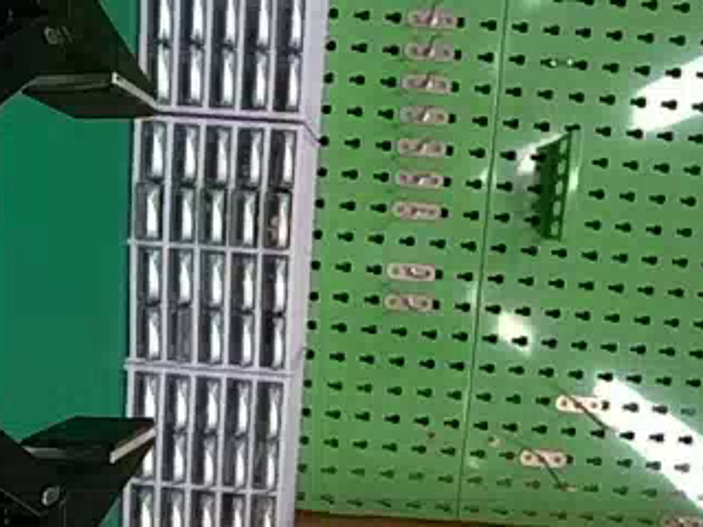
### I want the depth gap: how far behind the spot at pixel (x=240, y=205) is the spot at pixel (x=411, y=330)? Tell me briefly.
That's about 16.4cm.

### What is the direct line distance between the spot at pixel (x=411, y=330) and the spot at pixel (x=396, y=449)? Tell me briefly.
Around 20.8cm.

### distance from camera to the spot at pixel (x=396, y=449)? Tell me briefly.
About 79.8cm.

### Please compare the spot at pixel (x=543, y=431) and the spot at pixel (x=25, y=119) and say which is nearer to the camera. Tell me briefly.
The spot at pixel (x=25, y=119) is closer to the camera.

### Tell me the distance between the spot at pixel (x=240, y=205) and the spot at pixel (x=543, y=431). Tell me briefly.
I'd say 61.0cm.

